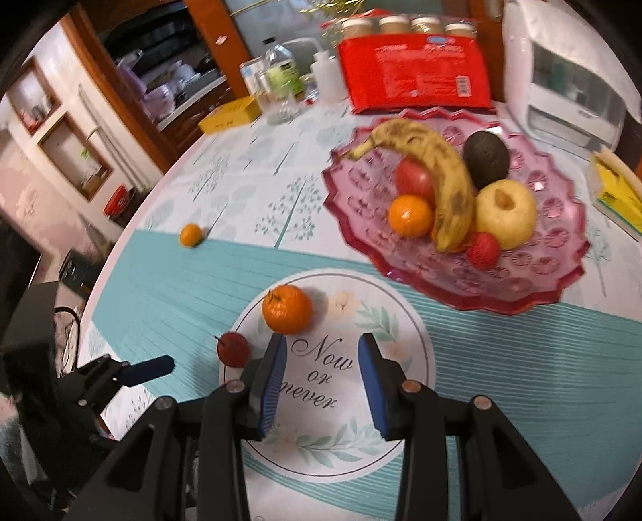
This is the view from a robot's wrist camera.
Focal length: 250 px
Which side of the tangerine @ (286, 306), left or right in the camera view, faces away from the red package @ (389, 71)?
a: left b: right
a
If something were placed exactly halfway between the tangerine @ (286, 306) and the red package, would it appear to the left of the tangerine @ (286, 306)?
a: yes b: no
b
Which of the red package or the tangerine @ (286, 306) could a straight wire from the camera reach only using the longer length?
a: the tangerine b: the red package
b
Within the frame, could more equal-width items be lined up side by side to the left of the dark avocado than to its right?
a: yes b: no
a
Suppose a depth sensor read the yellow apple as exactly as far away as the red package, and the reading for the red package was accurate. Was the reading for the yellow apple too low or too high?
a: too low b: too high
b
If the hand sits mid-frame, which side of it, left or right, has more room to spare because of the yellow apple?
a: left b: right
a
